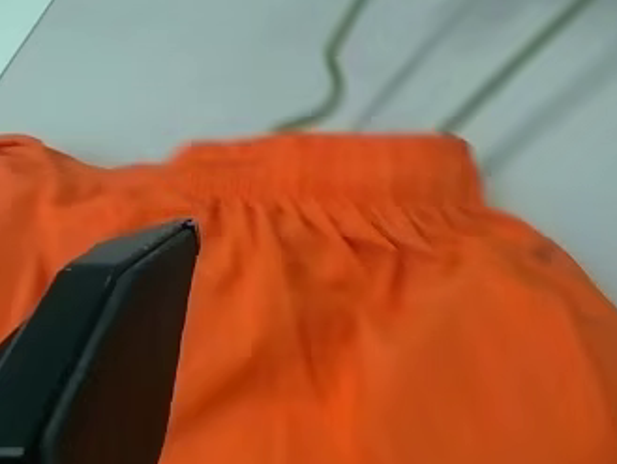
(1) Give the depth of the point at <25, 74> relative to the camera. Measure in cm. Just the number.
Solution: 46.3
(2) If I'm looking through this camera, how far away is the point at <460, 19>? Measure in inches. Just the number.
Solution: 14.4
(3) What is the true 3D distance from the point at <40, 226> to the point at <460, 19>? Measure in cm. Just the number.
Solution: 22.0
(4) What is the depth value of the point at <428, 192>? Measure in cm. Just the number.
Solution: 28.1
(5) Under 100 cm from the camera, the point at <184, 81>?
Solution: yes
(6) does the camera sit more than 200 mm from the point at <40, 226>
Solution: yes
